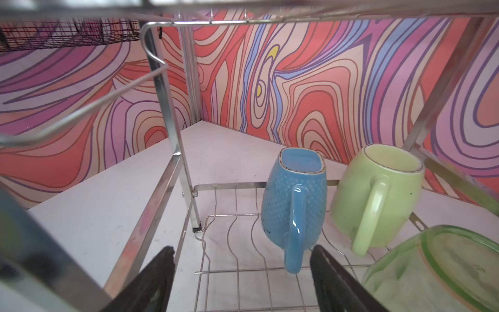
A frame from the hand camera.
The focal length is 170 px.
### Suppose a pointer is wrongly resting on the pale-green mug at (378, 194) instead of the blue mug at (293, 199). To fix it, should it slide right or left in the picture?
Left

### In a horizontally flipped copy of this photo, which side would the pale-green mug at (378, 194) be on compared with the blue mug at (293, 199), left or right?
Left

